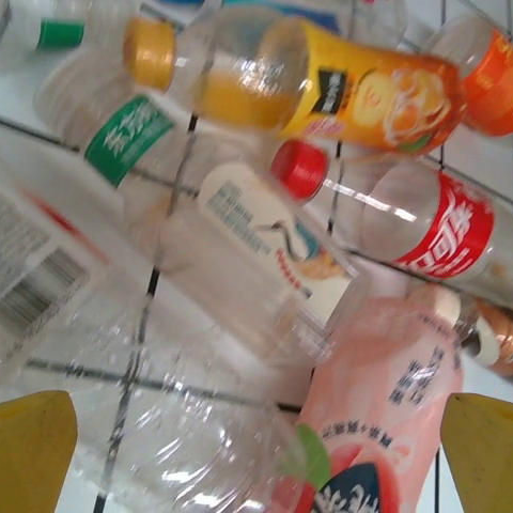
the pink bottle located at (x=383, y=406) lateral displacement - right: 6 cm
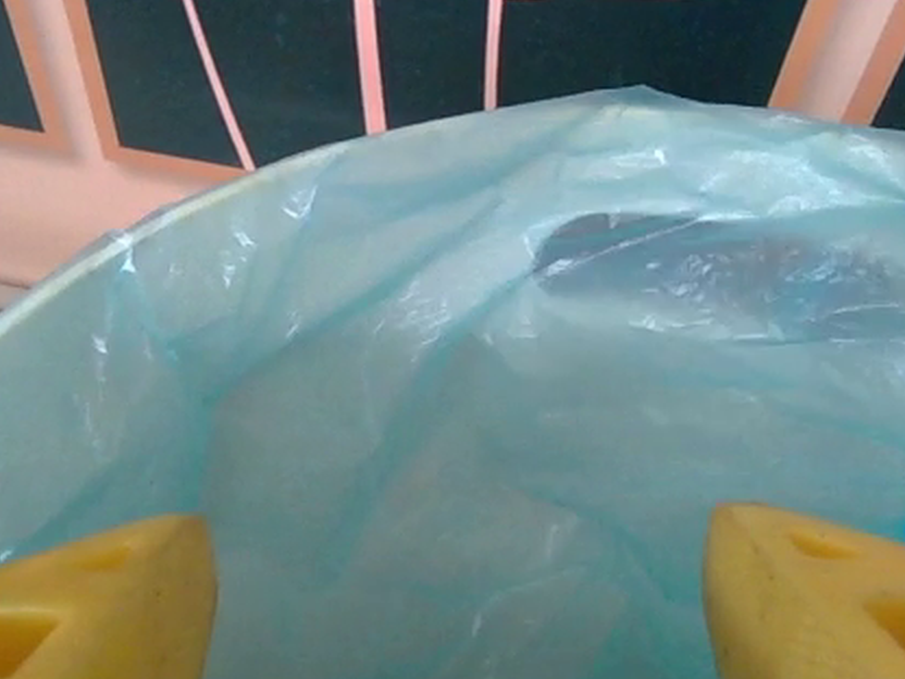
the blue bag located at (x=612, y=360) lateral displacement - right: 4 cm
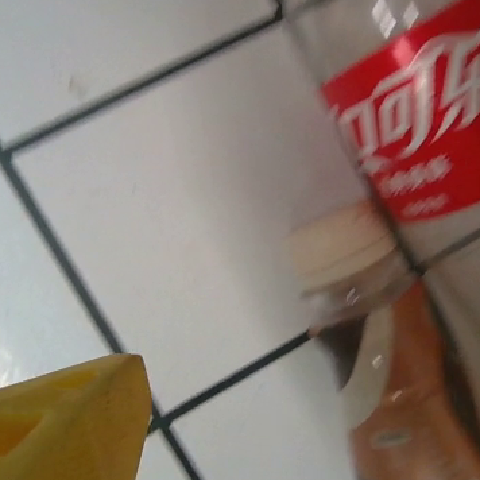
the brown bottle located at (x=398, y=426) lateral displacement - right: 2 cm
